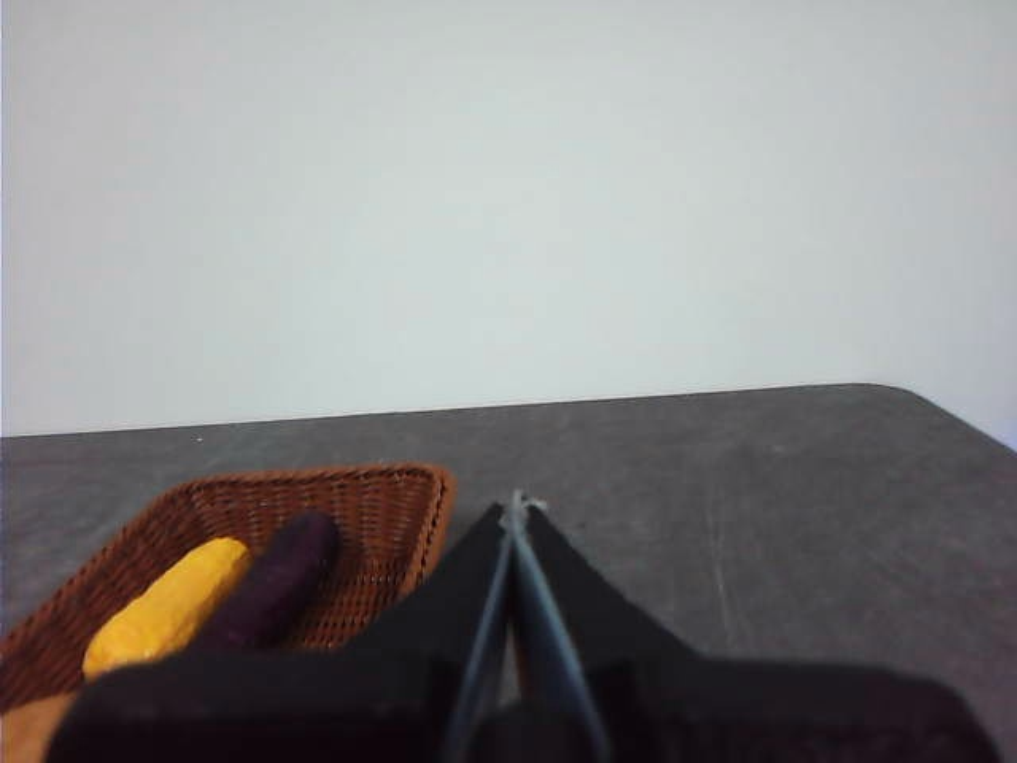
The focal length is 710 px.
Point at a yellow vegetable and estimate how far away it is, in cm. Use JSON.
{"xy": [161, 620], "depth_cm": 35.9}
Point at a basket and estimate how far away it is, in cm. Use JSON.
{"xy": [390, 512], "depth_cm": 48.6}
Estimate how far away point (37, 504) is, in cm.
61.7
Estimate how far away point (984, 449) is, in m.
0.611
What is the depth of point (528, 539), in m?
0.111
